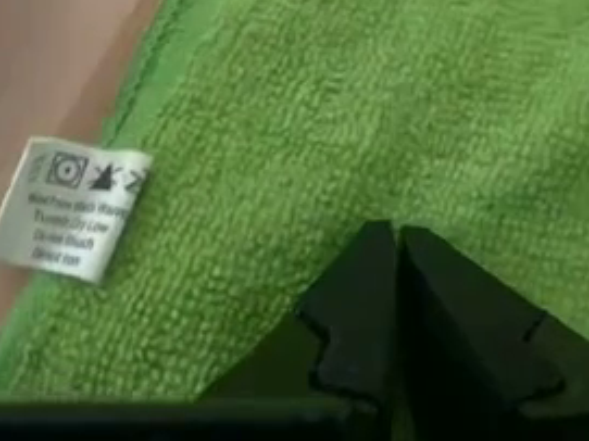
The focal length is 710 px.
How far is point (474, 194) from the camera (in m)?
0.113
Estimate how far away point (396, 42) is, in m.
0.125
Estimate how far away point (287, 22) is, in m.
0.127
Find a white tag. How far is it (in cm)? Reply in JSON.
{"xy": [68, 211], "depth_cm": 11.7}
